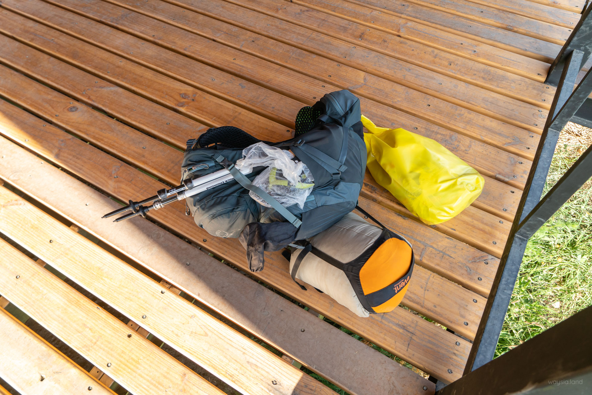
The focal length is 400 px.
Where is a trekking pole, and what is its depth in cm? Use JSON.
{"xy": [173, 193], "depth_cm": 119.8}
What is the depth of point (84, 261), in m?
1.38
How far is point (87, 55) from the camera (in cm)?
187.1
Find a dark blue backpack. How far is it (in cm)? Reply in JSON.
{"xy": [310, 147], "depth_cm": 124.7}
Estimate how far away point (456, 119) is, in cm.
163.8
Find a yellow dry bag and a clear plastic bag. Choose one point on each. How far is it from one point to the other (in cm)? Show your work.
Yellow dry bag: pixel (421, 172), depth ~ 132.3 cm
Clear plastic bag: pixel (277, 174), depth ~ 118.2 cm
Offset in the image plane ~ 47.2 cm
Depth offset = 132.3 - 118.2 = 14.1 cm
Total distance = sqrt(offset in the image plane**2 + depth offset**2) = sqrt(47.2**2 + 14.1**2) = 49.3 cm
